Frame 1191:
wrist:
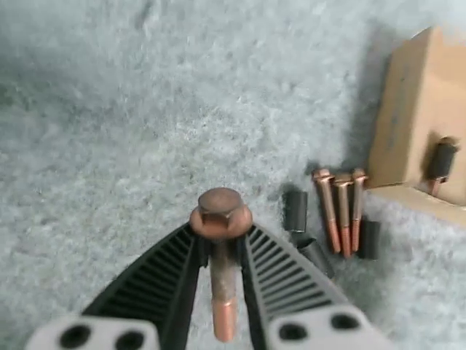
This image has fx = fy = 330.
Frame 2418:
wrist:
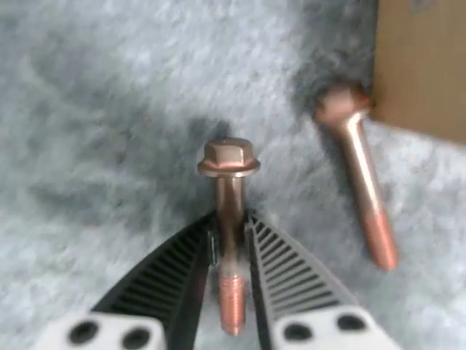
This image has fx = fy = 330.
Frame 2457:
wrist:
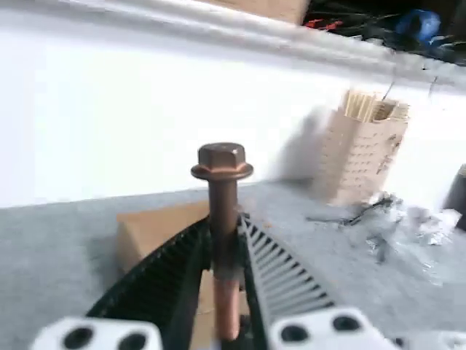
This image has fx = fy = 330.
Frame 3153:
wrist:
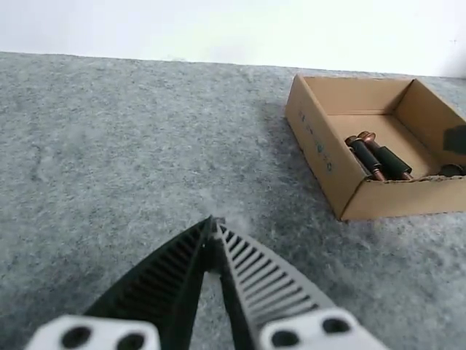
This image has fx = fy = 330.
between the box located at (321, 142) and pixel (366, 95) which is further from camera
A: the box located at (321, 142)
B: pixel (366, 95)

B

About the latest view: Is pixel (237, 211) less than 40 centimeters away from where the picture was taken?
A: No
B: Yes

B

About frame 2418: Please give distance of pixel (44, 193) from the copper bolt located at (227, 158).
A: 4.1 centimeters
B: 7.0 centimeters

B

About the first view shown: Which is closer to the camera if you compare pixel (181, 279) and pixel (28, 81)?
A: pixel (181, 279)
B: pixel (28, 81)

A

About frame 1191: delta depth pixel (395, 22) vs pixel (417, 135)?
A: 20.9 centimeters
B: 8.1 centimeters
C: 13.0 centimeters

B

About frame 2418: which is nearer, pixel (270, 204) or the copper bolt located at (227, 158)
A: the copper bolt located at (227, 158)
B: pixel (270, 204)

A

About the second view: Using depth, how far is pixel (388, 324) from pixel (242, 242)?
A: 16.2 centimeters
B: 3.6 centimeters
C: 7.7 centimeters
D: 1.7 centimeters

C

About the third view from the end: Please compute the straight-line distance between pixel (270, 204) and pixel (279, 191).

0.6 centimeters

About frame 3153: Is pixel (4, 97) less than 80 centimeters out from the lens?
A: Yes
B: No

A

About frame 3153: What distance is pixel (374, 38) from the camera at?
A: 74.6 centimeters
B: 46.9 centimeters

B

